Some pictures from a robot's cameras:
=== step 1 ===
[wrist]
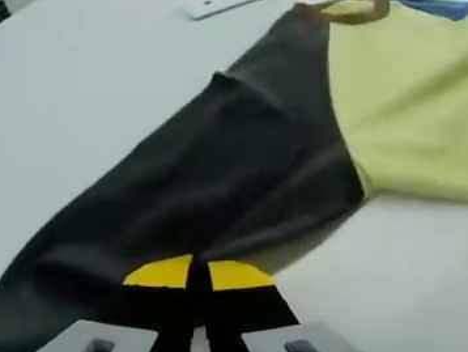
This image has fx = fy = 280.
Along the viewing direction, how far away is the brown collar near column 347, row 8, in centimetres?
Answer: 24.7
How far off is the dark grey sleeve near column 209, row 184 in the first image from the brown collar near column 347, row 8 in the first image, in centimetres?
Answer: 25.3
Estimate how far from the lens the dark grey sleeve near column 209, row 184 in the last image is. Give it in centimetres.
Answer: 14.4
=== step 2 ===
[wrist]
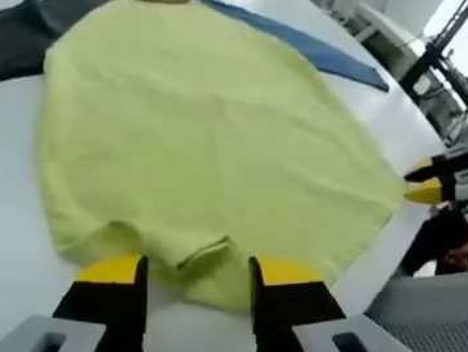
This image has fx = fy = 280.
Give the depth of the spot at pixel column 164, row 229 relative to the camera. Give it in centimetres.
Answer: 16.2
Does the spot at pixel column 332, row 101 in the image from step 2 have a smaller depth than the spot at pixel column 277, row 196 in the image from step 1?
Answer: nope
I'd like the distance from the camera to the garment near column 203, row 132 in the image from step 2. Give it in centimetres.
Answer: 22.2
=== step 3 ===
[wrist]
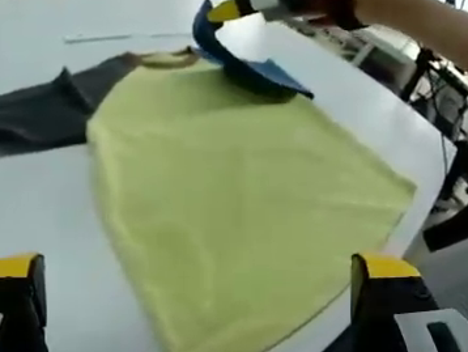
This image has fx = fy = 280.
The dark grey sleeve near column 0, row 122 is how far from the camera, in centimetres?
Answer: 21.8
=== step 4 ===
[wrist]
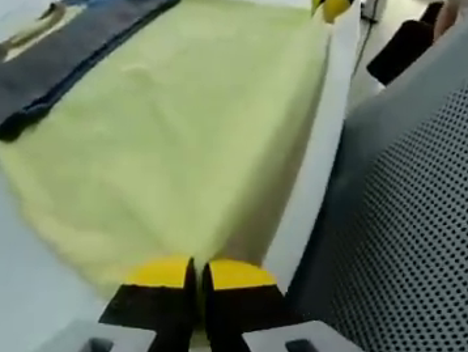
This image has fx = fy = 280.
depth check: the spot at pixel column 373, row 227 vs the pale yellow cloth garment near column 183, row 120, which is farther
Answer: pale yellow cloth garment near column 183, row 120
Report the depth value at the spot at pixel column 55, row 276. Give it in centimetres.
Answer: 13.2
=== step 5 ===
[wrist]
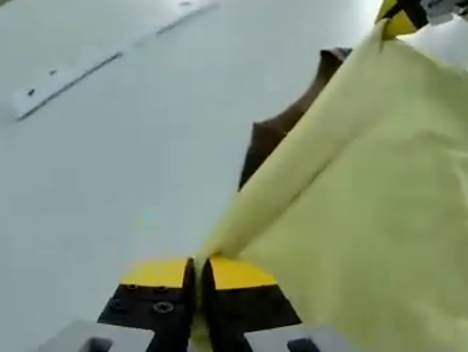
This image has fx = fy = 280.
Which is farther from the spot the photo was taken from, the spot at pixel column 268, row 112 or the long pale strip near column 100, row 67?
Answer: long pale strip near column 100, row 67
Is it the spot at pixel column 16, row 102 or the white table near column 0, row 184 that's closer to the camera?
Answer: white table near column 0, row 184
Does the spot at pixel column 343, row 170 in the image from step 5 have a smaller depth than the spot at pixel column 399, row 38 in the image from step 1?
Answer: yep
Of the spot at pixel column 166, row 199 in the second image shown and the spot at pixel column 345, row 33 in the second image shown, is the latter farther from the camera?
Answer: yep
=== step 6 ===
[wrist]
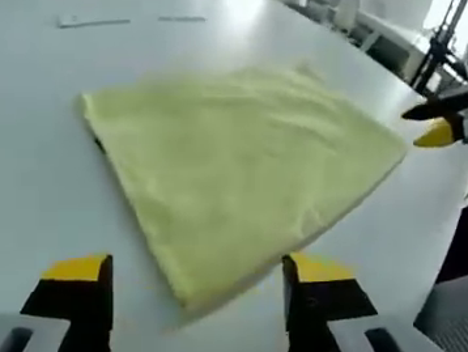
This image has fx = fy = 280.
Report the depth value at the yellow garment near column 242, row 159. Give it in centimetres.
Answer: 24.4
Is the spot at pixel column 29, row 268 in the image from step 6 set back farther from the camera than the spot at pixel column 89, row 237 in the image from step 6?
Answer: nope
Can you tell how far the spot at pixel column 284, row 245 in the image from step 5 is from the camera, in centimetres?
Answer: 13.9
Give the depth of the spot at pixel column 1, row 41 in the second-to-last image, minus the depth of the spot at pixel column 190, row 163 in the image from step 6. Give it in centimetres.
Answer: 7.2
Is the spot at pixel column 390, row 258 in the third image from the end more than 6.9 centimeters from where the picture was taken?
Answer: yep
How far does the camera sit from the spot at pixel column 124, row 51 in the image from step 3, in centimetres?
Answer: 41.4
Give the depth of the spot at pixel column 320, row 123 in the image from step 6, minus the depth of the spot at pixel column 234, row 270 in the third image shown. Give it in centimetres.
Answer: 12.3
